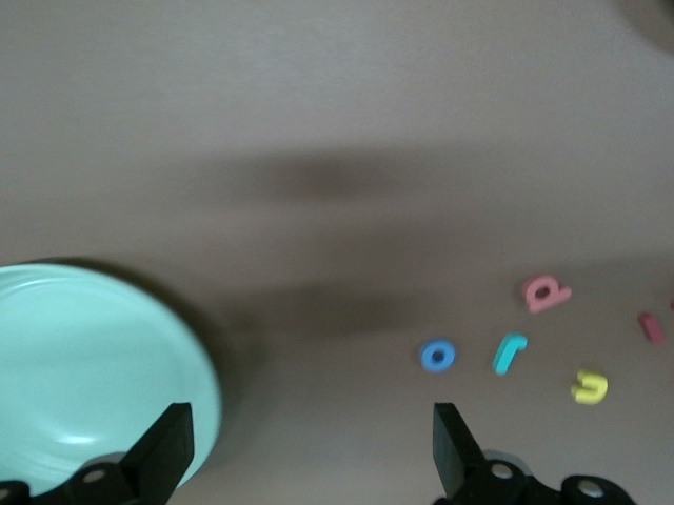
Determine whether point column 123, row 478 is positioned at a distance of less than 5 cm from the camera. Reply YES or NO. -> NO
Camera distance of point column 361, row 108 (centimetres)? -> around 24.8 cm
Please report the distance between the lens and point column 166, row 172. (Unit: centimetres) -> around 25.1 cm
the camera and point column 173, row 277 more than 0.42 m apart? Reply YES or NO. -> NO
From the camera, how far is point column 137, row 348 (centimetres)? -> around 28.0 cm
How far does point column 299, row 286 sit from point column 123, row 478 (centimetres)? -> around 18.6 cm
